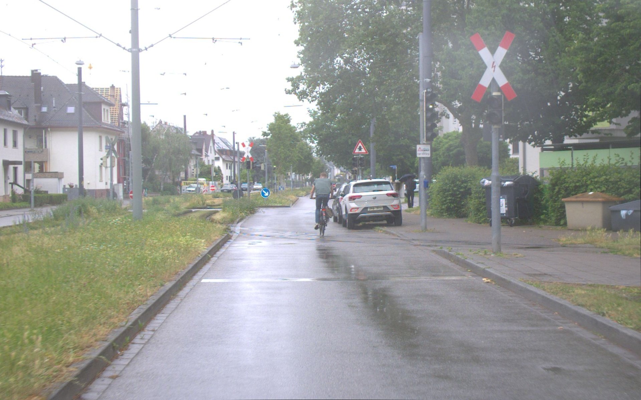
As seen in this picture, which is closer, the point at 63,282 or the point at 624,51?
the point at 63,282

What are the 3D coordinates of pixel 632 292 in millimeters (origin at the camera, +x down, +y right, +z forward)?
(1198, 3902, 14221)

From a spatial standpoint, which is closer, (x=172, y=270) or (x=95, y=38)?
(x=172, y=270)

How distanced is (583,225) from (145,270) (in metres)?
16.3

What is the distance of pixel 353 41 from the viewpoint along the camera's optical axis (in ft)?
193

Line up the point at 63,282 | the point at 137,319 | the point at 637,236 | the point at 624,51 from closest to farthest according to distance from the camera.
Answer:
the point at 137,319
the point at 63,282
the point at 637,236
the point at 624,51

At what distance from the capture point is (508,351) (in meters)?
10.2

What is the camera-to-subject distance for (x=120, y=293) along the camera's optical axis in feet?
41.5

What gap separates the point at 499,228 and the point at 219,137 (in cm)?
4170

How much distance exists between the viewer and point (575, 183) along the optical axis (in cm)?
3029

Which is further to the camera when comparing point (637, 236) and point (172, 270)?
point (637, 236)

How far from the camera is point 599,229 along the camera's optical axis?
28.5m

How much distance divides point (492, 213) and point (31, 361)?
2778 centimetres

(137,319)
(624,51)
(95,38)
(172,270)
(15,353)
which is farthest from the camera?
(95,38)

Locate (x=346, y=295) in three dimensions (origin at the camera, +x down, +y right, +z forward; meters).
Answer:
(1.32, 0.37, 15.22)

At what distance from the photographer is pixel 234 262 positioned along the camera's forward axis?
21059 mm

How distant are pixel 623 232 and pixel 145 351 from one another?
19856 mm

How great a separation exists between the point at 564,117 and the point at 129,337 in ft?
90.8

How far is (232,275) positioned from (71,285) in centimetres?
610

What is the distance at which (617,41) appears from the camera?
35709 mm

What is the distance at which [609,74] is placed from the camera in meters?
30.7

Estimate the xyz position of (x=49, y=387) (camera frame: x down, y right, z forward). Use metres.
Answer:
(1.24, -1.75, 7.45)

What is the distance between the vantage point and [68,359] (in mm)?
8639
